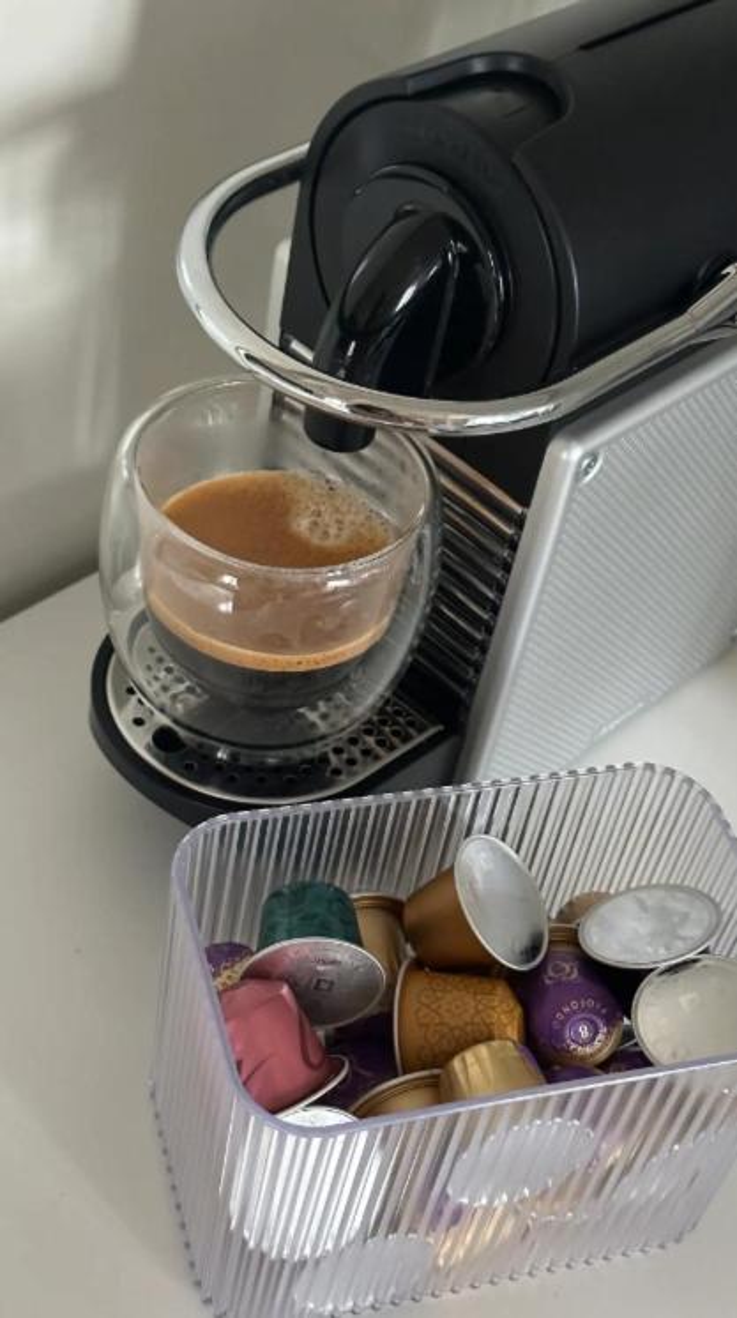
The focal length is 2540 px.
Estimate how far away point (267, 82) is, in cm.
72.4
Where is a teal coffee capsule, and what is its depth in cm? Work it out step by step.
Location: (319, 953)
Edges: (276, 891), (359, 1016)
Size in pixels = √((359 - 276)² + (1016 - 891)²) = 150 px
True size ≈ 3.6 cm
Distance = focal length × true size / size in pixels = 2540 × 3.6 / 150 = 61.0 cm
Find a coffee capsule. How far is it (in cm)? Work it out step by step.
Location: (649, 926)
Edges: (578, 939), (720, 914)
Size in pixels = √((720 - 578)² + (939 - 914)²) = 144 px
True size ≈ 3.5 cm
Distance = focal length × true size / size in pixels = 2540 × 3.5 / 144 = 61.7 cm
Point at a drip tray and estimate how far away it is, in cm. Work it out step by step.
Location: (237, 762)
Edges: (96, 734), (432, 741)
Size in pixels = √((432 - 96)² + (741 - 734)²) = 336 px
True size ≈ 8.8 cm
Distance = focal length × true size / size in pixels = 2540 × 8.8 / 336 = 66.5 cm
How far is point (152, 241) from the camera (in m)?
0.722
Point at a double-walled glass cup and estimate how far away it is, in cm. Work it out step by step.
Location: (246, 606)
Edges: (165, 398), (345, 727)
Size in pixels = √((345 - 165)² + (727 - 398)²) = 375 px
True size ≈ 9.7 cm
Distance = focal length × true size / size in pixels = 2540 × 9.7 / 375 = 65.7 cm
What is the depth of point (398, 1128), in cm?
55.9
